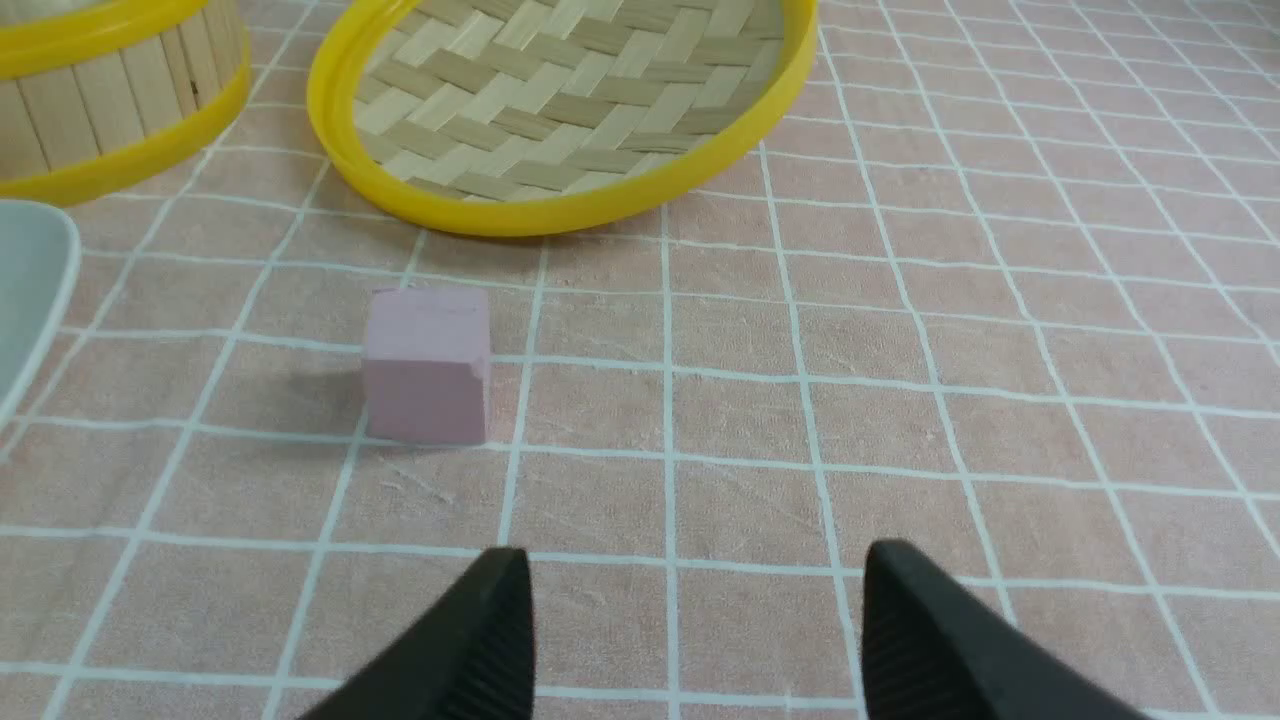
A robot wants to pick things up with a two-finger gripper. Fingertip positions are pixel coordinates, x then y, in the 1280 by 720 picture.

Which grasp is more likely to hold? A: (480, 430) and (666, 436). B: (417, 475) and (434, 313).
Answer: B

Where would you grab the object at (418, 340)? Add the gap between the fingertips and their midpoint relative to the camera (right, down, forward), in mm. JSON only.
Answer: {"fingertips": [[339, 383], [524, 388]], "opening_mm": 57, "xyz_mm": [-72, 3, 288]}

